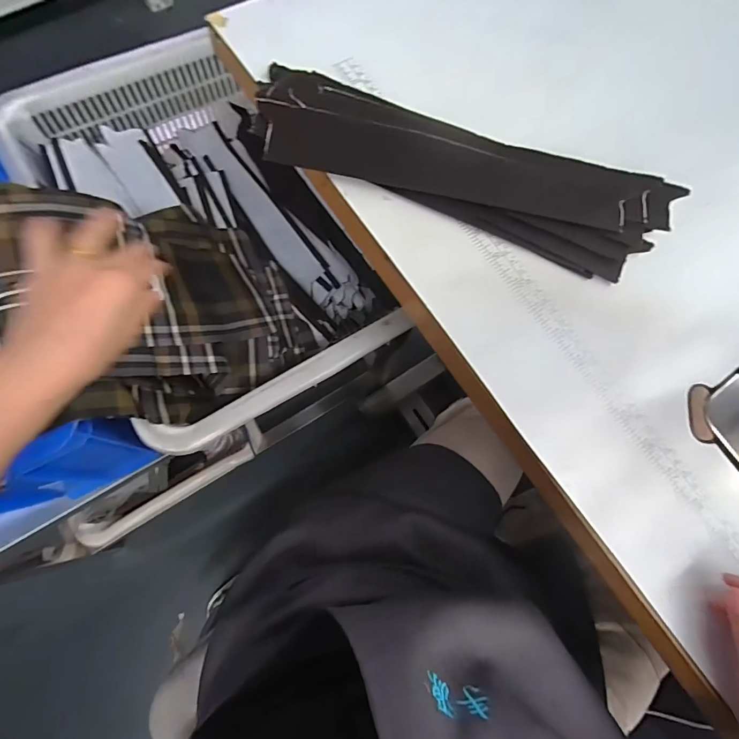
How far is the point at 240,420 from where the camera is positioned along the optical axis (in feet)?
1.303

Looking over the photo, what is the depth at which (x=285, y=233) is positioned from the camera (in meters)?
0.565

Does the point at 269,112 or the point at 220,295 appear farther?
the point at 220,295

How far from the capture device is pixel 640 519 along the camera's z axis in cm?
29.4

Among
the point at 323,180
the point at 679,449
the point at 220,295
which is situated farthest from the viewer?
the point at 220,295

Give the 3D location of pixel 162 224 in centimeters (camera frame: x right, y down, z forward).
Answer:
(-23.3, -16.3, 47.2)

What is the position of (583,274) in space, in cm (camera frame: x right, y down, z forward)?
(17.3, -7.7, 34.0)

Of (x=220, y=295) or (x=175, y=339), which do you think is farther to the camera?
(x=220, y=295)

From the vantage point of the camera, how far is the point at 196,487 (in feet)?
2.706

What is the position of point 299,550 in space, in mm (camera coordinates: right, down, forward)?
(-68, 176, 408)

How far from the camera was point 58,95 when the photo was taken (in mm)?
493

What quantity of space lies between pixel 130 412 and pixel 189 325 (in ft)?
0.349

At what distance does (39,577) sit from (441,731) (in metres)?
0.902

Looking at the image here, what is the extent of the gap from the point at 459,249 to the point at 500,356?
0.093m

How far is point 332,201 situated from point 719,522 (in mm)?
382

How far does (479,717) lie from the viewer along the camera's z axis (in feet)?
0.627

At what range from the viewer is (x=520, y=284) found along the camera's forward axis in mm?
334

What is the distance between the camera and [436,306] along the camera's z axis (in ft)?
1.040

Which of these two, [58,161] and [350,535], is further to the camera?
[58,161]

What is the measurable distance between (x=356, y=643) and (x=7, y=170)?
56.7 cm

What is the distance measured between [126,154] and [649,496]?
65.3cm

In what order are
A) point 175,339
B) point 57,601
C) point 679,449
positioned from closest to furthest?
point 679,449 < point 175,339 < point 57,601

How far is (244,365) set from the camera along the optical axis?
46.5cm
